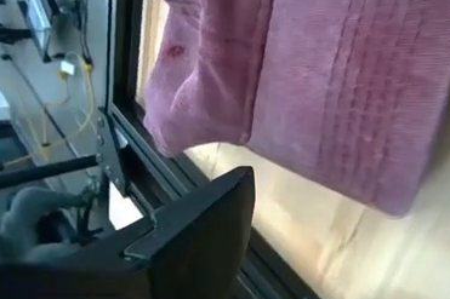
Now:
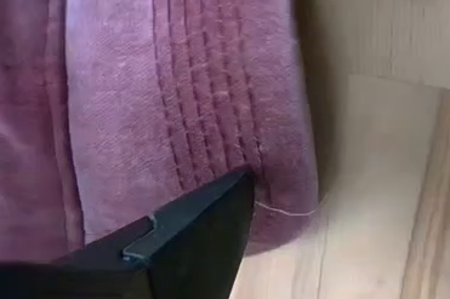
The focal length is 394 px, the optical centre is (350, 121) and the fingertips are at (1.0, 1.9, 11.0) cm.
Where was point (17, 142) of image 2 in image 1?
[224, 89]
